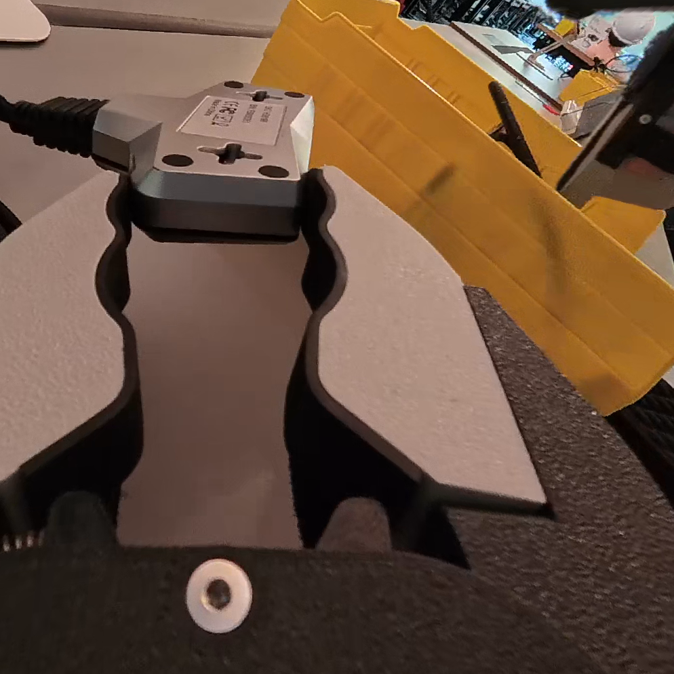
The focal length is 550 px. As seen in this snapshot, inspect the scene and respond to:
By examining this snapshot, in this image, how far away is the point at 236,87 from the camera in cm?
16.5

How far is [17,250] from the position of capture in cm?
8.7

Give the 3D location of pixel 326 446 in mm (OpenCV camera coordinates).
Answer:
(-2, 13, 77)

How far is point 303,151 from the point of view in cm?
13.9

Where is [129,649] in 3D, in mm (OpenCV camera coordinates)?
(-18, 25, 51)

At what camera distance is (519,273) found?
0.330 meters

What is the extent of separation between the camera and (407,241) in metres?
0.106

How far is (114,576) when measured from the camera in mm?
54

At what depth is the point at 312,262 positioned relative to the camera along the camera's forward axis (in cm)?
10.5

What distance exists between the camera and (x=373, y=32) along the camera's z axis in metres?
0.463

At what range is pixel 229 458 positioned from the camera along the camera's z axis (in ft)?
0.667
